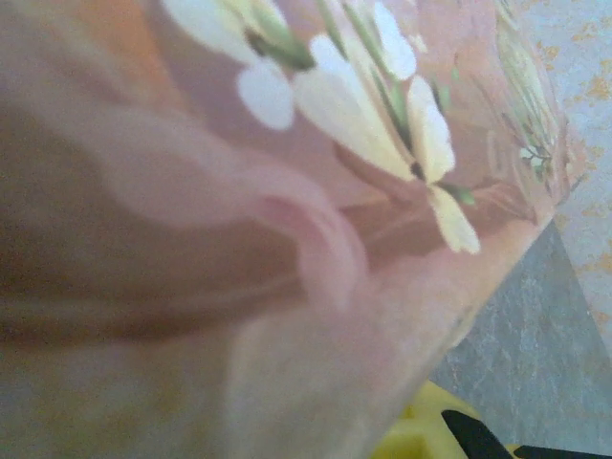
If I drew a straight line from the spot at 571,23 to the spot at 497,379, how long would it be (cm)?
I'd say 47.4 cm.
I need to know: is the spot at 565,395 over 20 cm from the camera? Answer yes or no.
yes
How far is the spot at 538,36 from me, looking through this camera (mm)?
The spot at 538,36 sits about 488 mm away.
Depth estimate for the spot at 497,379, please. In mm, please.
About 224 mm.
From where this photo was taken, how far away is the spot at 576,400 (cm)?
The depth is 30.8 cm.
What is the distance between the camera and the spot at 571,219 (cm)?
I'd say 50.2 cm.
